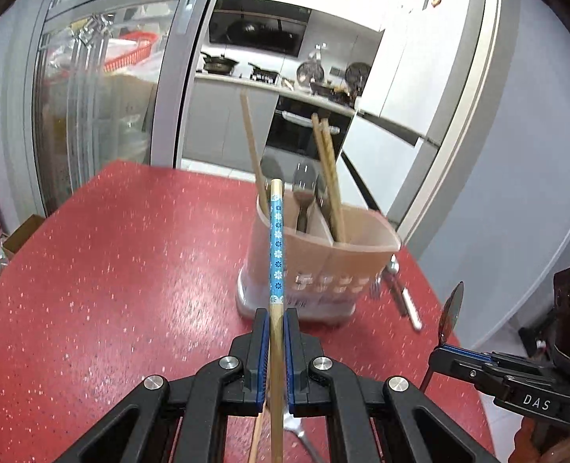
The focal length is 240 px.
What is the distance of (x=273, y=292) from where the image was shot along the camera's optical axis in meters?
0.119

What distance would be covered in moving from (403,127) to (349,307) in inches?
26.28

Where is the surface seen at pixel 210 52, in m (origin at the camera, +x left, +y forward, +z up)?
(0.688, 1.815, 1.758)

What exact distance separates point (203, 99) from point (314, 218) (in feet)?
6.211

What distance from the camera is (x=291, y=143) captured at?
1.869 metres

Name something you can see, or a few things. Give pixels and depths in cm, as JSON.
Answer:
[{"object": "blue-patterned wooden chopstick", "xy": [276, 244], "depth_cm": 13.4}, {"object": "beige utensil holder", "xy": [338, 271], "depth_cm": 23.4}]

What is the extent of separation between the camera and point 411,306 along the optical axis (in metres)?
0.348

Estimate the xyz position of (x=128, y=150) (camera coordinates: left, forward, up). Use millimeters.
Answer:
(497, 633, 274)

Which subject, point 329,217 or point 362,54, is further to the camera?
point 362,54

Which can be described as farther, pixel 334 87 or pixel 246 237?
pixel 334 87

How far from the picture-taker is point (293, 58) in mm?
1865

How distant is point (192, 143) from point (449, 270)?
2009 mm

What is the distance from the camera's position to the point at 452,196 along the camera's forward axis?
0.480m

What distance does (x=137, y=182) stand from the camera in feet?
1.466

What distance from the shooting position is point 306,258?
217 mm

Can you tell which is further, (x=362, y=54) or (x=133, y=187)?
(x=362, y=54)

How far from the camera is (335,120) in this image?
1.747 m
